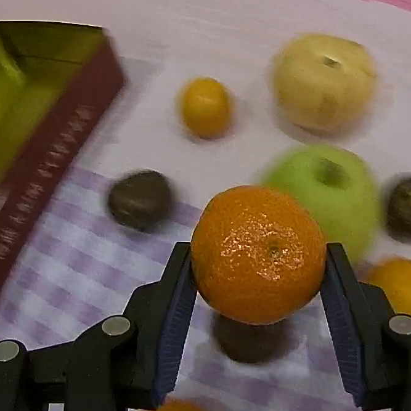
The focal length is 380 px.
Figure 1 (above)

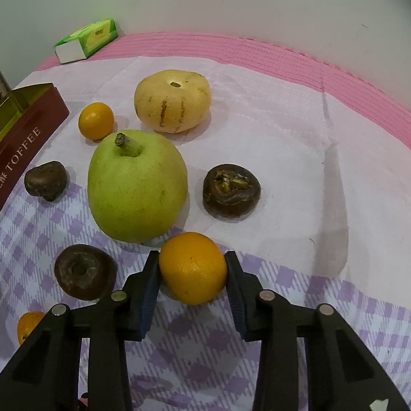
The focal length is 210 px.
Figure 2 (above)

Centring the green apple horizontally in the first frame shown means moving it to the left.
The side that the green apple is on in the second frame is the left.
